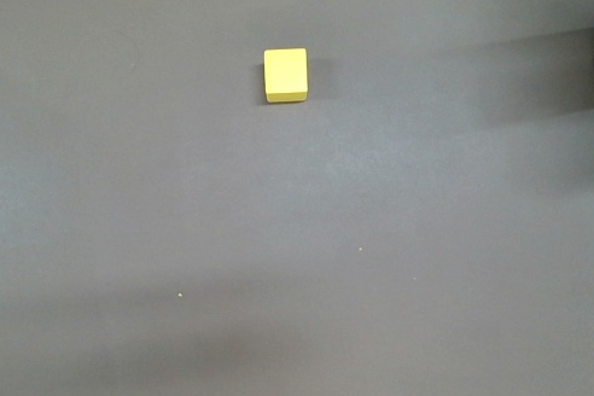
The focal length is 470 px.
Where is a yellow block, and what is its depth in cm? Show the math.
Location: (285, 75)
Edge pixels: (263, 76), (308, 76)
Size in pixels = 308 - 263 = 45 px
True size: about 5.2 cm
Depth = focal length * true size / size in pixels = 470 * 5.2 / 45 = 54.3 cm
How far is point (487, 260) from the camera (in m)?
0.612
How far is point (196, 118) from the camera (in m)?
0.594
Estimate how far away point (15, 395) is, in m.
0.643
